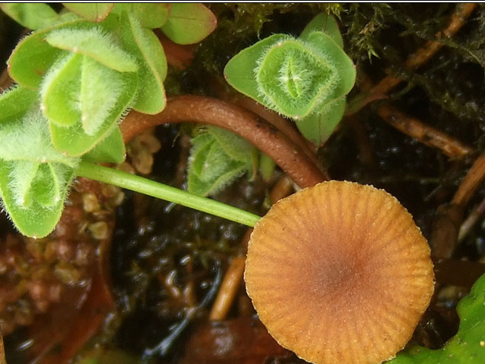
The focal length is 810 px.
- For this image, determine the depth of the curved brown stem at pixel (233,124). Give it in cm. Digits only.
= 7.7
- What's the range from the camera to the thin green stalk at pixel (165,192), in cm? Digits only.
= 7.3
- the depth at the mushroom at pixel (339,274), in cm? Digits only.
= 6.9
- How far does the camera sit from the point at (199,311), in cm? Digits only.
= 8.9
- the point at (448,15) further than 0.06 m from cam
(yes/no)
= yes
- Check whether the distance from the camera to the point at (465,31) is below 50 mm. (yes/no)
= no
